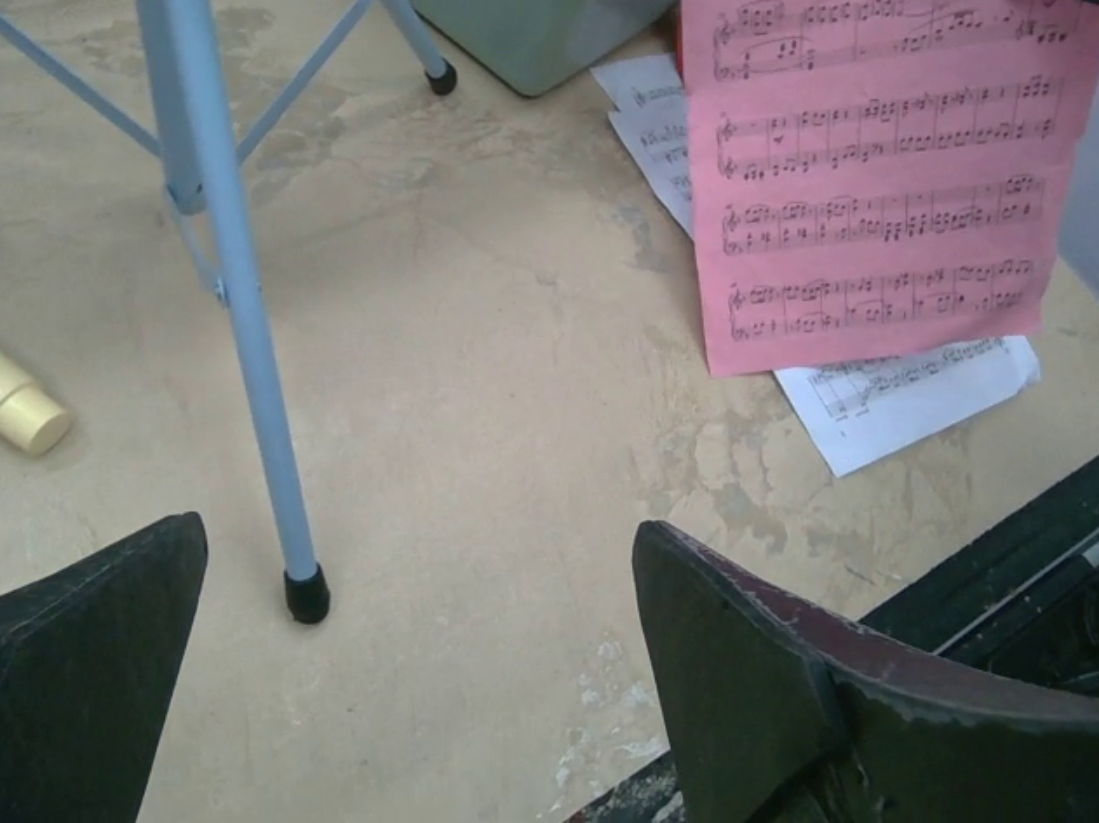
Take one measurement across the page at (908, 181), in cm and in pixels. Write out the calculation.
Physical size: about 20.9 cm
Edges: (692, 181), (1066, 181)
Apparent size = 1066 - 692 = 374 px
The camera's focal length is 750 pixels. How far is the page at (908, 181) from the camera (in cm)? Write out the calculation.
Depth = focal length * physical size / apparent size = 750 * 20.9 / 374 = 41.9 cm
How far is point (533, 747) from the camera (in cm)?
34.5
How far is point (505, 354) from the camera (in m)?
0.436
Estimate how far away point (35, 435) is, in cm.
33.5
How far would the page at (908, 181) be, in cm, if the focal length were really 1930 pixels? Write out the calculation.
Depth = focal length * physical size / apparent size = 1930 * 20.9 / 374 = 107.9 cm
